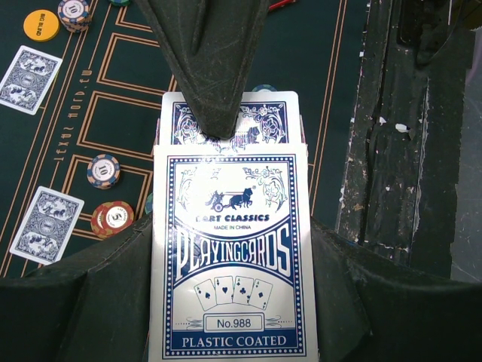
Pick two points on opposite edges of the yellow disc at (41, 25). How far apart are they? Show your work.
Actual size ~ 5.0 cm
Opposite edges: (23, 25), (59, 25)
Size in the image = 59 - 23 = 36 px
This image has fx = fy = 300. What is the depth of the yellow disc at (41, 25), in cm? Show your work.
Depth = focal length * actual size / size in the image = 300 * 5.0 / 36 = 41.7 cm
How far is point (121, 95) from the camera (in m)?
0.40
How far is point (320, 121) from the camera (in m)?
0.41
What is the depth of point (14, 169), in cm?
37.7
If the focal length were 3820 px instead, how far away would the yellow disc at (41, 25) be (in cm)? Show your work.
Depth = focal length * actual size / size in the image = 3820 * 5.0 / 36 = 530.6 cm
